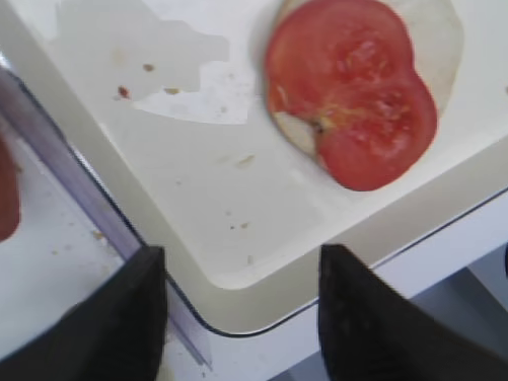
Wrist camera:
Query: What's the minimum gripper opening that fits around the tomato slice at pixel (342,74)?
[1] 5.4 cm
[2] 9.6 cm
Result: 1
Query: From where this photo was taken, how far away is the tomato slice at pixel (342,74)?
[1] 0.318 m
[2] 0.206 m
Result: 2
